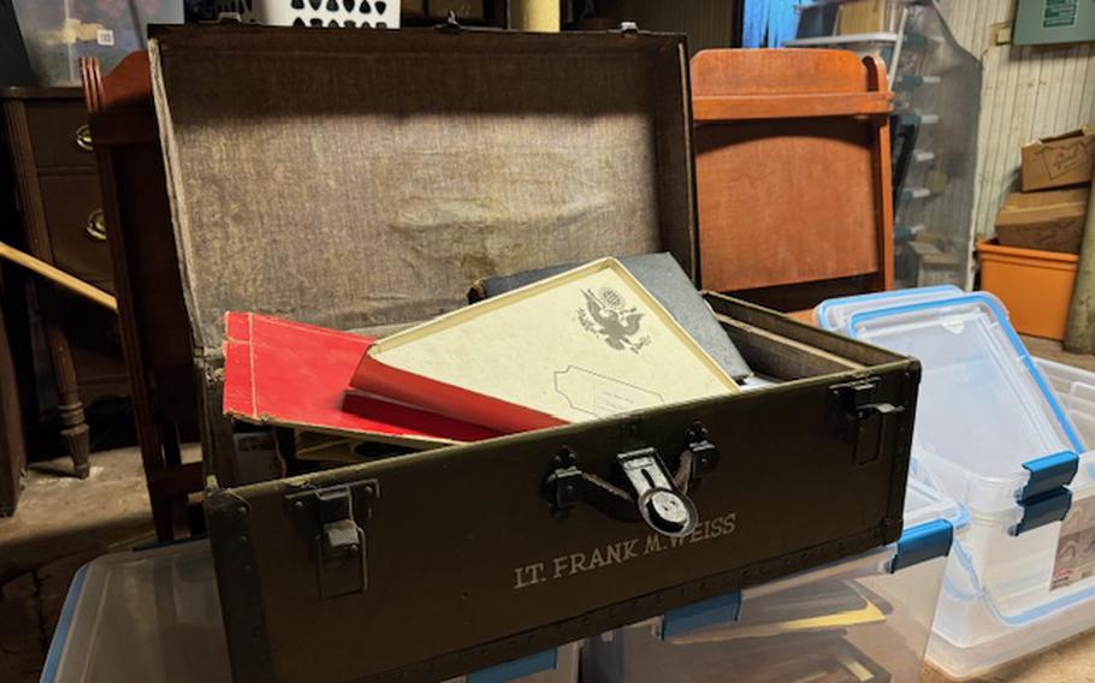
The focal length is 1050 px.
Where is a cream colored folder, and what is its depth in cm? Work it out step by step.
Location: (548, 356)
Edge pixels: (360, 367), (696, 345)
Span in the image = sqrt((696 - 360)^2 + (367 - 345)^2) = 337 px
True span ≈ 36.8 cm
Depth = focal length * true span / span in the image = 1050 * 36.8 / 337 = 114.7 cm
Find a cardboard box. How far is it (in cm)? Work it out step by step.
Location: (1043, 220)
Edge pixels: (996, 225), (1085, 214)
Span in the image = sqrt((1085 - 996)^2 + (225 - 214)^2) = 90 px
True span ≈ 25.4 cm
Depth = focal length * true span / span in the image = 1050 * 25.4 / 90 = 296.3 cm
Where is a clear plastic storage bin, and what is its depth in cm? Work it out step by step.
Location: (978, 404)
Edge pixels: (913, 303), (1036, 520)
Span in the image = sqrt((1036 - 913)^2 + (520 - 303)^2) = 249 px
True span ≈ 38.6 cm
Depth = focal length * true span / span in the image = 1050 * 38.6 / 249 = 162.8 cm
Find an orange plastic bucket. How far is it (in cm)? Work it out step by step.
Location: (1030, 286)
Edge pixels: (978, 242), (1067, 320)
Span in the image = sqrt((1067 - 978)^2 + (320 - 242)^2) = 118 px
True span ≈ 34.0 cm
Depth = focal length * true span / span in the image = 1050 * 34.0 / 118 = 302.5 cm
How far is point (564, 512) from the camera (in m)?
1.03
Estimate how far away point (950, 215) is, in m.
3.06
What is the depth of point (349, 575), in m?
0.95
